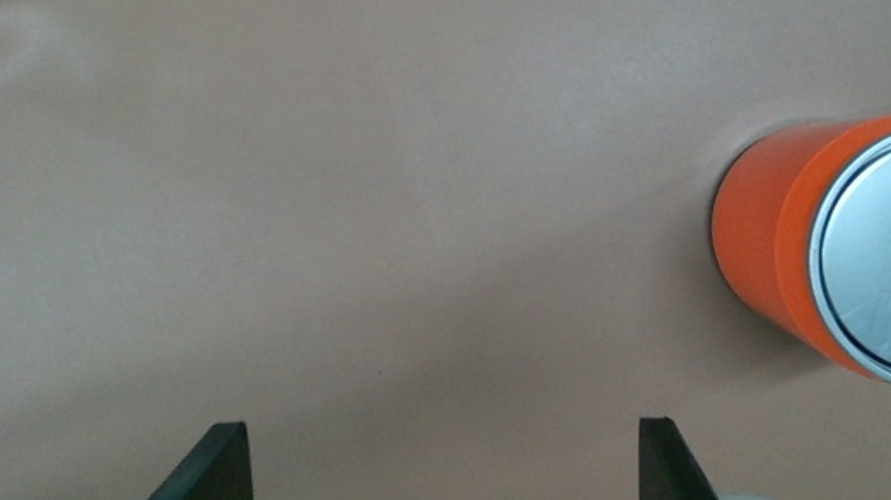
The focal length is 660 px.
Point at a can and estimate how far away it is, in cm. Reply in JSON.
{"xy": [873, 236], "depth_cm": 39.7}
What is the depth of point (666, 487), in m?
0.129
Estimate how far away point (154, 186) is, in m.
0.646
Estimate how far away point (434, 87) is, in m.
0.619
